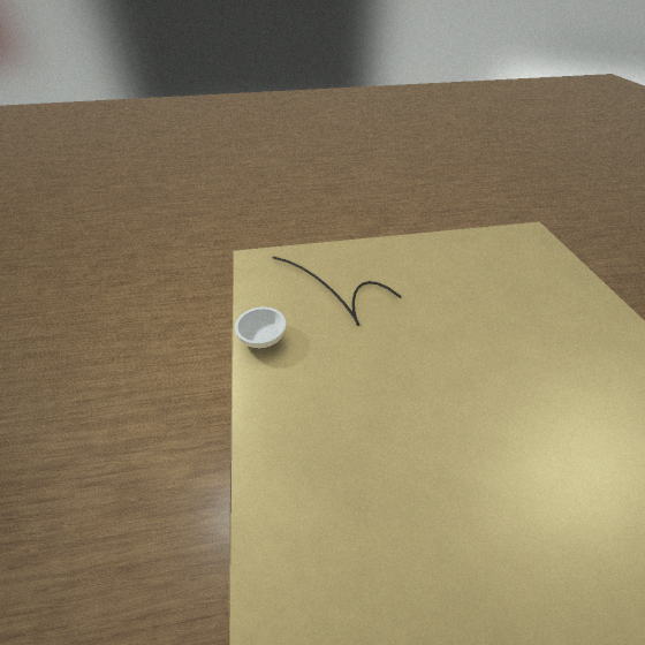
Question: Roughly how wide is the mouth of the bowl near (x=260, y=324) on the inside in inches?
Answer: 3.1

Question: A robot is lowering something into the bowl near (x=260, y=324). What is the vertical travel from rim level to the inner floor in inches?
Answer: 0.9

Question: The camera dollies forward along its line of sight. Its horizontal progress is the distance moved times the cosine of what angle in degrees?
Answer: 46

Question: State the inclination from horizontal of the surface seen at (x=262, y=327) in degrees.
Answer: 1

